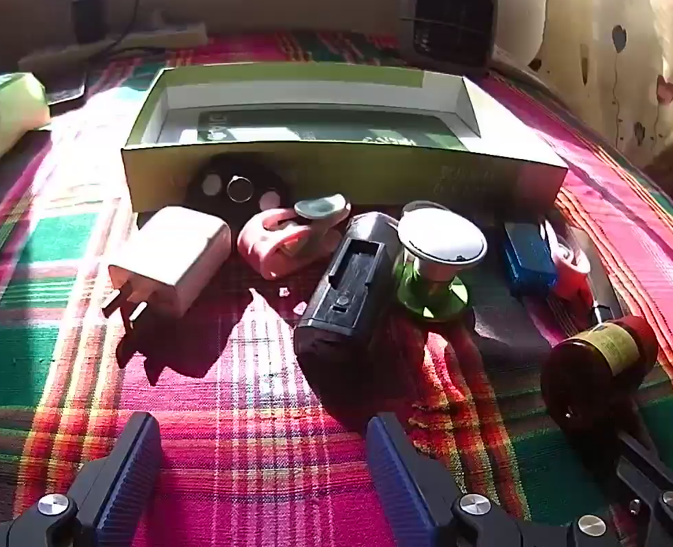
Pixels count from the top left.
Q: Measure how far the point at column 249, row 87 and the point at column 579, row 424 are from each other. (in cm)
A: 29.2cm
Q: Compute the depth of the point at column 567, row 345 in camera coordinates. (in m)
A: 0.127m
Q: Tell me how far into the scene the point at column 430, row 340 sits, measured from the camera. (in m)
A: 0.154m
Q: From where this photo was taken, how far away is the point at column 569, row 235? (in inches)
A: 7.8in
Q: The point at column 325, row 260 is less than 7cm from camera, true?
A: no
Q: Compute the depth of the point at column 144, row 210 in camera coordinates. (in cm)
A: 18.7cm
